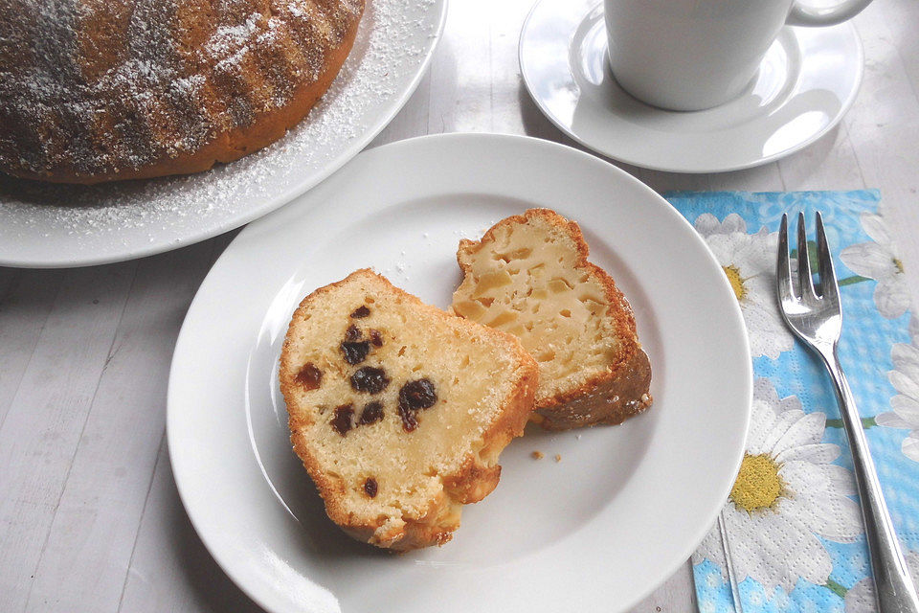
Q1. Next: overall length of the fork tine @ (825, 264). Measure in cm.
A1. 3.4 centimeters

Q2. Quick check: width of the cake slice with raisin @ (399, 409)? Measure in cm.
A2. 7.8 centimeters

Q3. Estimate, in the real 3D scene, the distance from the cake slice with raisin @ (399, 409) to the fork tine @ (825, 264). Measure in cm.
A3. 16.9 centimeters

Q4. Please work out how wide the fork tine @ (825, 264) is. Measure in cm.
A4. 0.5 centimeters

